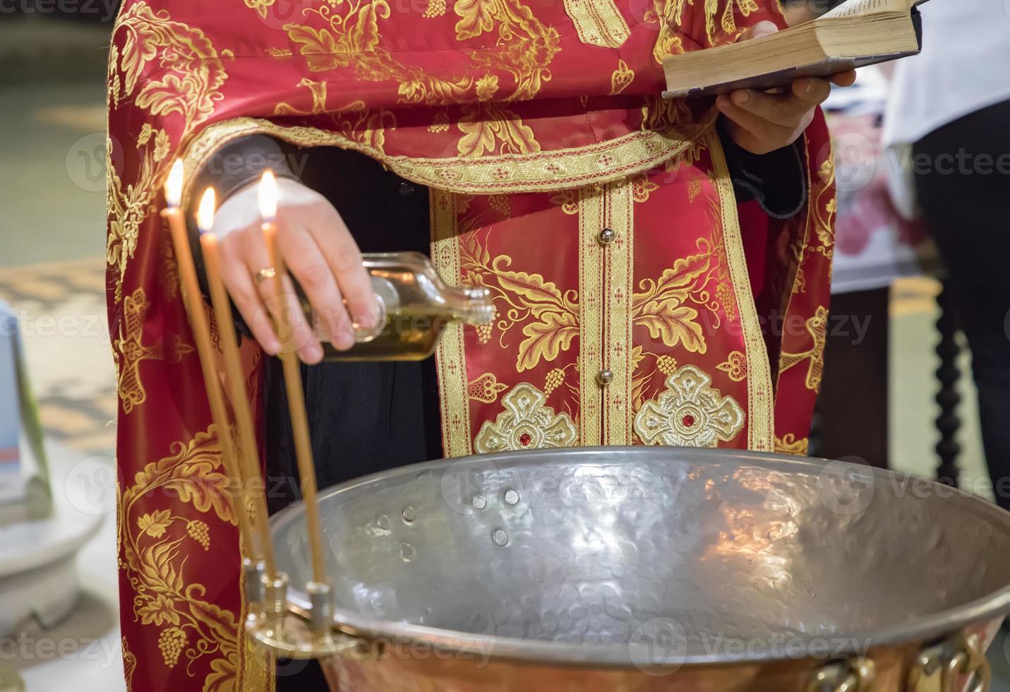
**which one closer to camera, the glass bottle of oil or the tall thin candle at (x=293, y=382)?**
tall thin candle

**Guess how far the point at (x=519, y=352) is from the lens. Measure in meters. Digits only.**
1.65

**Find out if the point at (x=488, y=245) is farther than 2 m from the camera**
no

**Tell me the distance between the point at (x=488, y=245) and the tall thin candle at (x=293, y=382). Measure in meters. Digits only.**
0.60

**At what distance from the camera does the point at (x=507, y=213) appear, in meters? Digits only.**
1.64

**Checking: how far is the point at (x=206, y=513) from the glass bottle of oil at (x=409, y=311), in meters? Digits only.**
0.43

